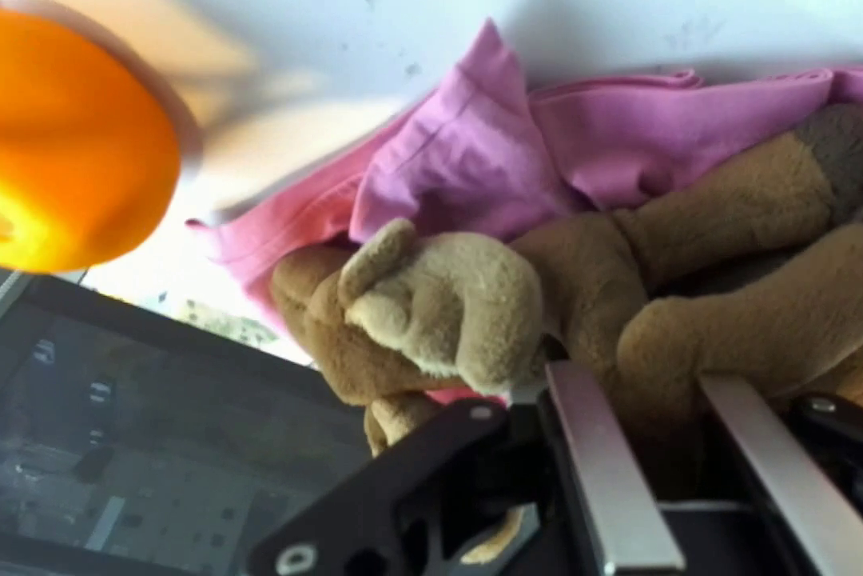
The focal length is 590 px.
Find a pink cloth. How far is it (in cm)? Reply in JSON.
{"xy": [650, 120], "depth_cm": 15.7}
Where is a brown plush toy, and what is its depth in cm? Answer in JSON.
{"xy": [586, 281], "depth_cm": 14.6}
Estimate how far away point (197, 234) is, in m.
0.216
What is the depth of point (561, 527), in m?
0.091
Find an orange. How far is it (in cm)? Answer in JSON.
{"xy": [68, 144], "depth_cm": 15.3}
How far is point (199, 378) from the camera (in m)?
0.953
